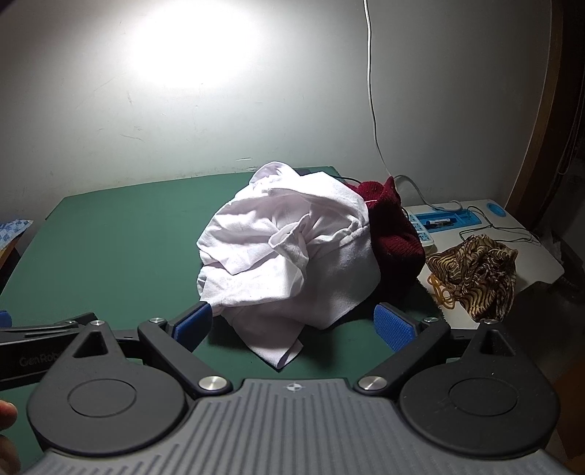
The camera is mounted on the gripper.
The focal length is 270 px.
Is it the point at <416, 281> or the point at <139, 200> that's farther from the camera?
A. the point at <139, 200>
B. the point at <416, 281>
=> A
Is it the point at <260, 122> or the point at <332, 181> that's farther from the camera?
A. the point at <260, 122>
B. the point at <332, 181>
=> A
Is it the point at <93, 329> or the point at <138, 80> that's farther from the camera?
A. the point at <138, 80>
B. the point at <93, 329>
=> A
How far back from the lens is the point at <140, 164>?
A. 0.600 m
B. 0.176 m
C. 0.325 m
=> A
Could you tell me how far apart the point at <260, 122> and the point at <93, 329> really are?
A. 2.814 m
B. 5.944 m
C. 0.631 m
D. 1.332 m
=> C
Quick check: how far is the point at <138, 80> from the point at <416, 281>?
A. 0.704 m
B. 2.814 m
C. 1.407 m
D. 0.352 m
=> A
